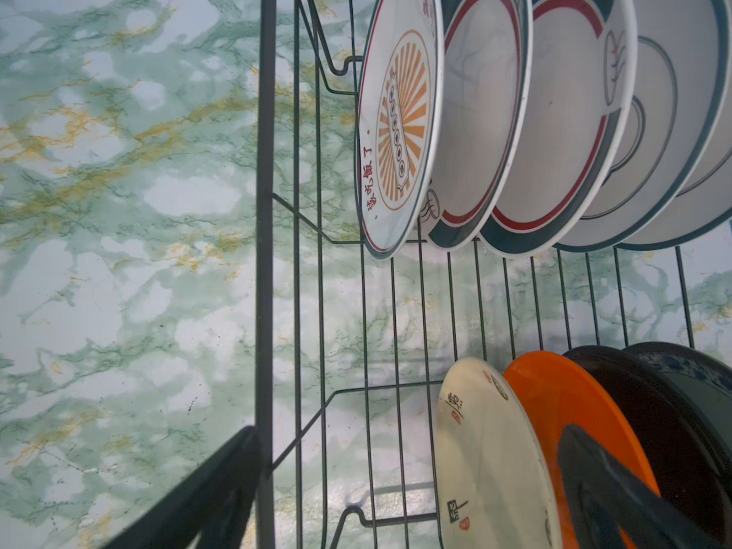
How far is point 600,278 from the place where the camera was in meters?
0.287

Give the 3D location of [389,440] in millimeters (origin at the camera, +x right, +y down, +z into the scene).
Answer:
(23, 139, 277)

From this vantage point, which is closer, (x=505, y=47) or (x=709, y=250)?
(x=505, y=47)

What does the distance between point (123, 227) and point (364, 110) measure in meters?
0.241

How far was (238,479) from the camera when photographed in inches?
3.61

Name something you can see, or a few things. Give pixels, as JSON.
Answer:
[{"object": "dish rack", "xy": [266, 142]}]

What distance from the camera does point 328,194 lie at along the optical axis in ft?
1.004

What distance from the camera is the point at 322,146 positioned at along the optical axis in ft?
1.024

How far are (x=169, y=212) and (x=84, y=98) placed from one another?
13.3 centimetres

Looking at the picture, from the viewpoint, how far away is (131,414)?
0.943 feet

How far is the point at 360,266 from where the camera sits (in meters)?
0.296

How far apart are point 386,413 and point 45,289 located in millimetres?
314

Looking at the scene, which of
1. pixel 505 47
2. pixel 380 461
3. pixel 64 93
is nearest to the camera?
pixel 505 47

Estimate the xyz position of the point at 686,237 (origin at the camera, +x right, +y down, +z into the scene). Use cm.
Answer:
(22.0, -2.3, 18.5)

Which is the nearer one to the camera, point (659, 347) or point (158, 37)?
point (659, 347)

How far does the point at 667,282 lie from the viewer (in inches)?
11.23

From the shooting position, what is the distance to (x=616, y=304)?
0.284 m

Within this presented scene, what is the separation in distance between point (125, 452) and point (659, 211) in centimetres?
42.3
